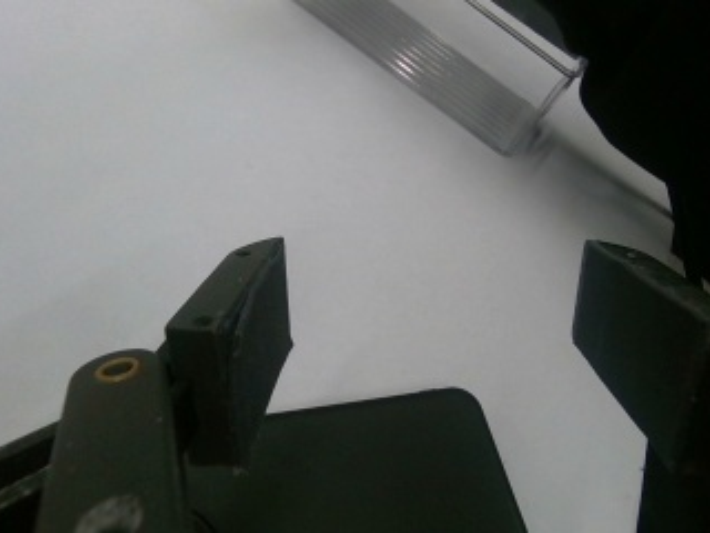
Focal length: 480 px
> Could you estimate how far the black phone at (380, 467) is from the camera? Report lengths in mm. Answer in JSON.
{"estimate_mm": 174}
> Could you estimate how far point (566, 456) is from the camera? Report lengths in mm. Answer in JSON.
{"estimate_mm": 218}
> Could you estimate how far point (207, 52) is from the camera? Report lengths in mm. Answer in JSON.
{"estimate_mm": 288}
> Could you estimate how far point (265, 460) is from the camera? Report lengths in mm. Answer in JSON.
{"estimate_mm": 162}
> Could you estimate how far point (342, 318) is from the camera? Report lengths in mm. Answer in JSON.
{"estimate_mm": 218}
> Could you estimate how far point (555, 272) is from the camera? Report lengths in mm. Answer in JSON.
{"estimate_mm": 289}
